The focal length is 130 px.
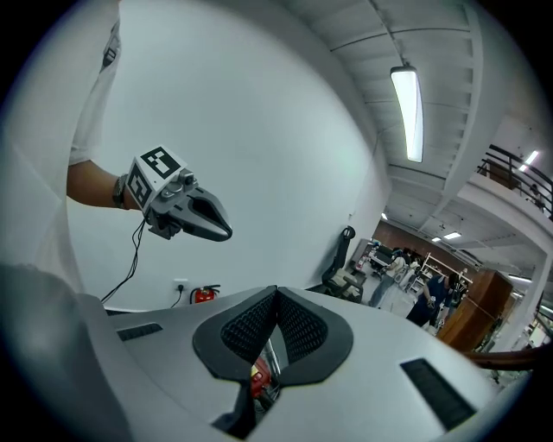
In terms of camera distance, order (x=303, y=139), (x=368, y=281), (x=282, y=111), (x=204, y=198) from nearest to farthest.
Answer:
1. (x=204, y=198)
2. (x=282, y=111)
3. (x=303, y=139)
4. (x=368, y=281)

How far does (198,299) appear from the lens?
0.708 meters

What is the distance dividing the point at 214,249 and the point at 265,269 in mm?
511

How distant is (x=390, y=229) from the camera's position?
5.136 m

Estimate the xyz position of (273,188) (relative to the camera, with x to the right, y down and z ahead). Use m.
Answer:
(-0.029, -0.212, 0.838)

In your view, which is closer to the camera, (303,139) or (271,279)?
(303,139)

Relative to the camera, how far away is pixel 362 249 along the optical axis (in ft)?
7.614

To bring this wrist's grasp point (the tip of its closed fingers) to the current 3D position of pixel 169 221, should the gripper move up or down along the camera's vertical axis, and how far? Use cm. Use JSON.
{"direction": "up", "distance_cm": 5.2}

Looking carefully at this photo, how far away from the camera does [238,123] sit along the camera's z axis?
1.855 ft

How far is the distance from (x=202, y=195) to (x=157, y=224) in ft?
0.328

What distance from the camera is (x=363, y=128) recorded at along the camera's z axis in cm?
113.0

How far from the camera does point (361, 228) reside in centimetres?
211.9

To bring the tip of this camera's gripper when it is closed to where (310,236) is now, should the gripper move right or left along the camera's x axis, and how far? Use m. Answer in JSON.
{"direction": "right", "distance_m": 0.337}

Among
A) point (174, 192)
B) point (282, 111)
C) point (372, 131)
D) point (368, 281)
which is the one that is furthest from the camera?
point (368, 281)

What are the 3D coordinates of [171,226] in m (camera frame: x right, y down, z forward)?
(-0.200, 0.011, 0.205)

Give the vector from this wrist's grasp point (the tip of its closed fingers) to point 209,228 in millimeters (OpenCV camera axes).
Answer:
(-104, -41, 91)

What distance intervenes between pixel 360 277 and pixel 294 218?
1.788 m

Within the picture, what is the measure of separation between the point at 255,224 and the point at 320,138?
81.6cm

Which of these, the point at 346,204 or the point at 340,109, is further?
the point at 346,204

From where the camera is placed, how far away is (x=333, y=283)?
145.2 cm

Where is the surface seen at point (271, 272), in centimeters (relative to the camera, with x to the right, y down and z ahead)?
(-5.7, 48.0, 116.6)

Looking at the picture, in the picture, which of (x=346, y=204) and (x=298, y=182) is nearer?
(x=298, y=182)

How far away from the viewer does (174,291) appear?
2.267 ft

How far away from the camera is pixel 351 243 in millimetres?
2079

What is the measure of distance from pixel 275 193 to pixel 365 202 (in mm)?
1701

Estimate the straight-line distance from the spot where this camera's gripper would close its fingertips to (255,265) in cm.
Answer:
97.5

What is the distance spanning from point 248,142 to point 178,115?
0.373 meters
